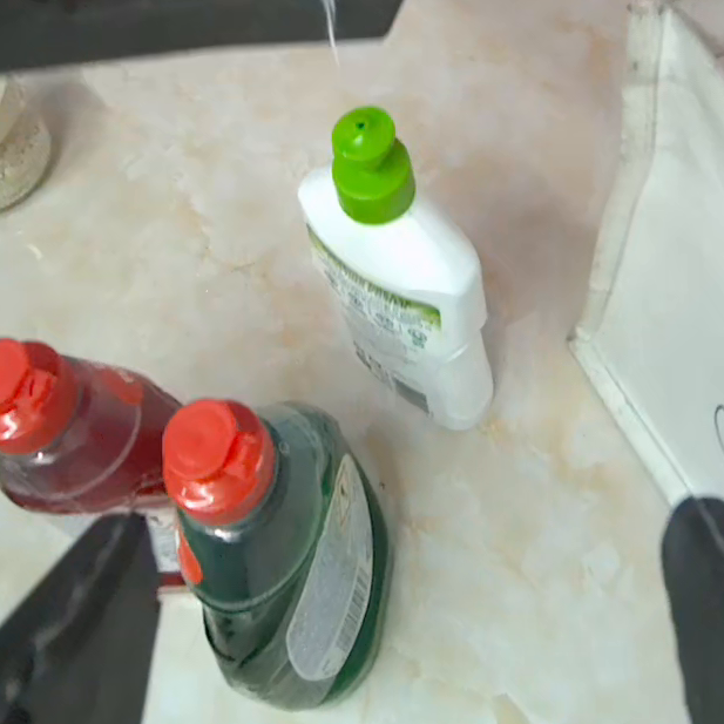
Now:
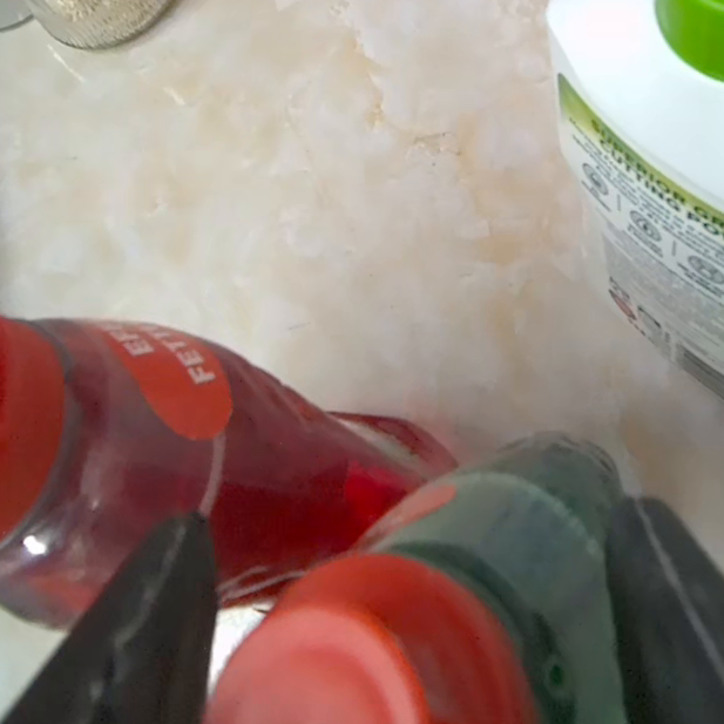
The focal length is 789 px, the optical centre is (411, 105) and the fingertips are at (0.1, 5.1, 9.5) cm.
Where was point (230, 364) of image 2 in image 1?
[138, 377]
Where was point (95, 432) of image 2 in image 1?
[88, 398]
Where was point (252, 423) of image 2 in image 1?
[151, 402]
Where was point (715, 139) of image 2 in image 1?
[368, 251]
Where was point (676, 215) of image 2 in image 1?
[364, 290]
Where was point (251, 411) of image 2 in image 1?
[150, 397]
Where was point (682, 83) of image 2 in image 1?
[351, 227]
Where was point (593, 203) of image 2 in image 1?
[334, 294]
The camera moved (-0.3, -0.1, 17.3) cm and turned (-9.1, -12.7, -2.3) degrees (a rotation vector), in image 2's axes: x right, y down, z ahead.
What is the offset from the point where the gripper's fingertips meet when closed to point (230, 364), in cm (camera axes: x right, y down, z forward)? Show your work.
In image 1: (138, 377)
Lens distortion: small, but non-square pixels can throw off triangulation
Estimated depth ~ 14.2 cm
Right of the camera ~ -3.3 cm
Down from the camera ~ 4.3 cm
Offset = (right, down, depth) - fingertips = (-3.3, 4.3, 14.2) - (0.1, 5.1, 9.5) = (-3.4, -0.8, 4.7) cm
Is that point where the fingertips would close? no
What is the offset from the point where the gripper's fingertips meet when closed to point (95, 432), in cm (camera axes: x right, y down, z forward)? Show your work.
In image 1: (88, 398)
Lens distortion: small, but non-square pixels can throw off triangulation
Estimated depth ~ 11.3 cm
Right of the camera ~ -4.5 cm
Down from the camera ~ 4.4 cm
Offset = (right, down, depth) - fingertips = (-4.5, 4.4, 11.3) - (0.1, 5.1, 9.5) = (-4.6, -0.7, 1.8) cm
Is that point where the fingertips would close? no
